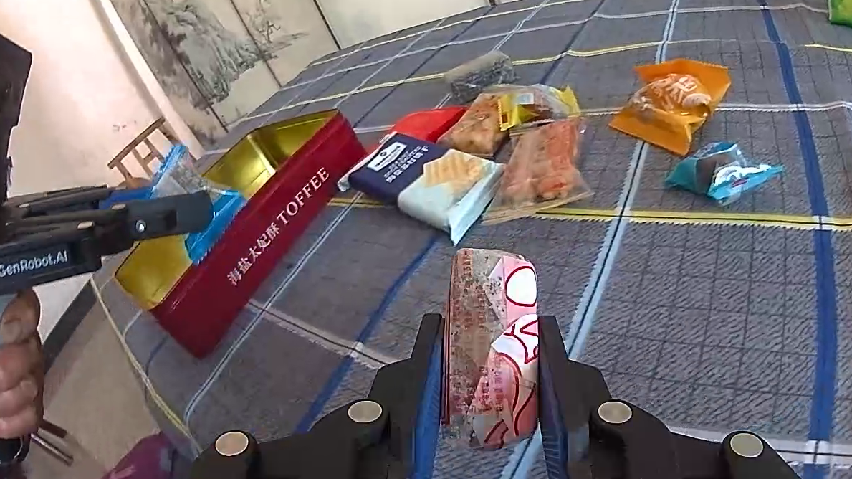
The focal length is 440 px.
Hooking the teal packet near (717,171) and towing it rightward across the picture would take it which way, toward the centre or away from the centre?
away from the centre
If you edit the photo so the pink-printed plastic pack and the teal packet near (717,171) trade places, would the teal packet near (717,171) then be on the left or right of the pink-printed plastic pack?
left
